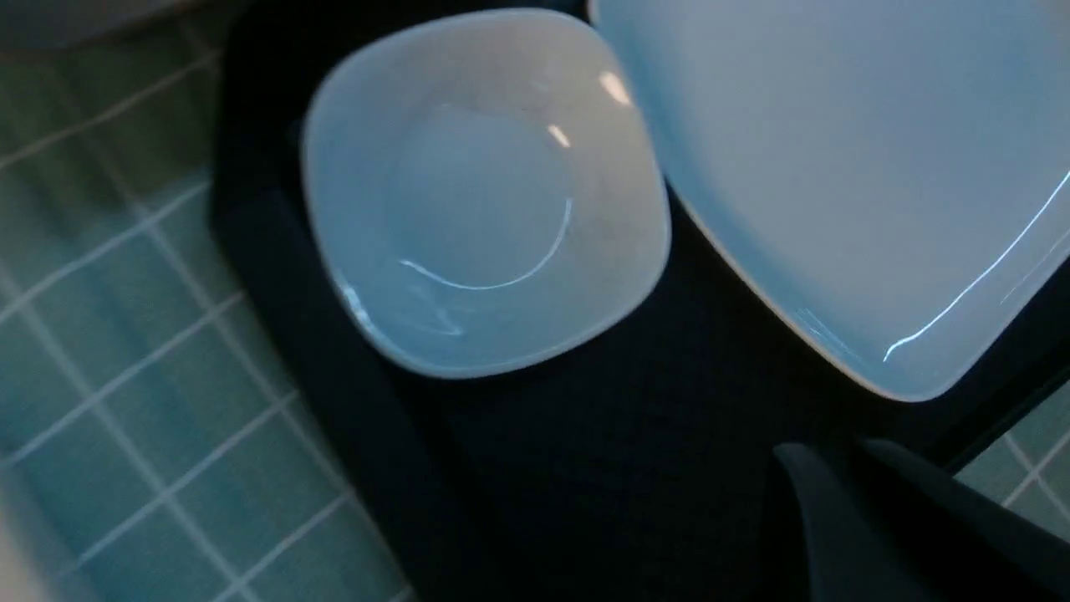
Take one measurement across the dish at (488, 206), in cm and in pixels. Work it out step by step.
True size: about 12.4 cm
Opposite edges: (319, 247), (648, 137)
Size in the image = sqrt((648 - 319)^2 + (247 - 137)^2) = 347 px
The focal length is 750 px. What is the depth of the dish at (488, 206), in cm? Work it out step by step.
Depth = focal length * true size / size in the image = 750 * 12.4 / 347 = 26.8 cm
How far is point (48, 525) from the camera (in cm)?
23.8
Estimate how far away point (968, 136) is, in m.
0.341
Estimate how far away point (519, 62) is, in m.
0.275
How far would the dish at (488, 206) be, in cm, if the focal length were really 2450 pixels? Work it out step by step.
Depth = focal length * true size / size in the image = 2450 * 12.4 / 347 = 87.6 cm
